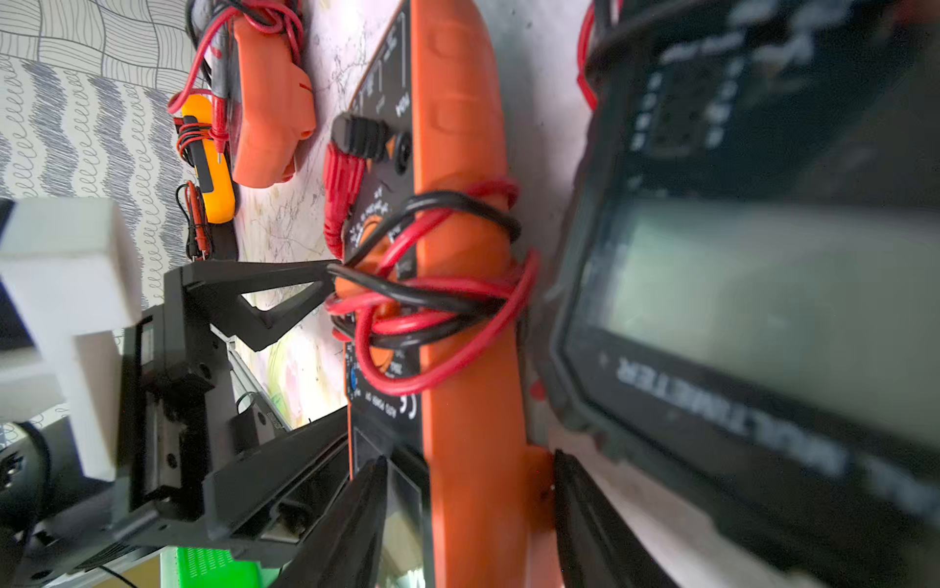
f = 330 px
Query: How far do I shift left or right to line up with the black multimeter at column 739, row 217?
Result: 1.2 inches to the right
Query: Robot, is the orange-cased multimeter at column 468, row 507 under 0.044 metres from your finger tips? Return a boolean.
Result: true
